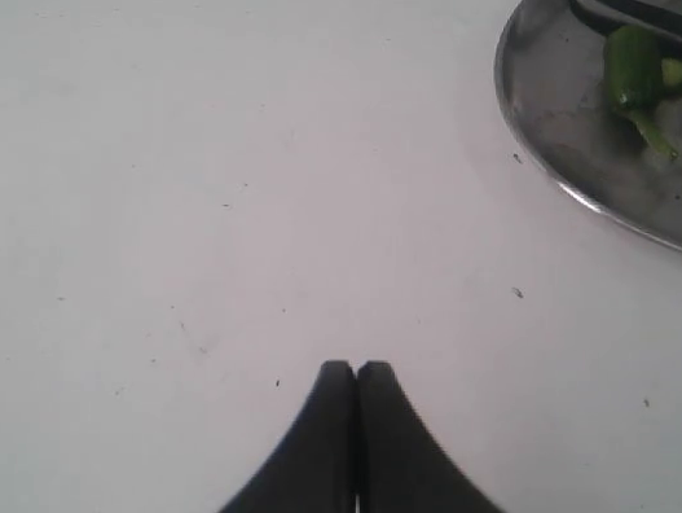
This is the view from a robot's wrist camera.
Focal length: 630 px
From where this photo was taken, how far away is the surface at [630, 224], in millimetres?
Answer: around 248 millimetres
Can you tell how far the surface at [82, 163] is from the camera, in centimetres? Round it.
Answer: around 34 centimetres
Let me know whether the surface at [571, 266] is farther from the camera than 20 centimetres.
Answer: yes
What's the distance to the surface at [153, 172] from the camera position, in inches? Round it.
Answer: around 13 inches
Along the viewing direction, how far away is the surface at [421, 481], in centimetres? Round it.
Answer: around 8 centimetres
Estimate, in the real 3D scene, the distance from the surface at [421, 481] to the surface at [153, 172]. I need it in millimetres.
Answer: around 280 millimetres
